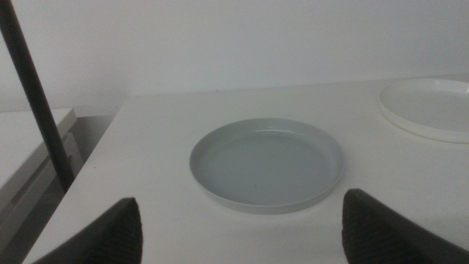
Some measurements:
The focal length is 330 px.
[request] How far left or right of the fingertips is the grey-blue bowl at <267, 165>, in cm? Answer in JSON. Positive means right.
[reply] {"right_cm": 3.7}
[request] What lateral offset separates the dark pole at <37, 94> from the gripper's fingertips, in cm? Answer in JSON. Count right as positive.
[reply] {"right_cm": -24.0}
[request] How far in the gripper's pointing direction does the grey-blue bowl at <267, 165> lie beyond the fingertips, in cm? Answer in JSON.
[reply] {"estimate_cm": 26.3}
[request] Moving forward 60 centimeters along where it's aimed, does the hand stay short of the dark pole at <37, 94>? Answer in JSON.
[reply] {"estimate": false}
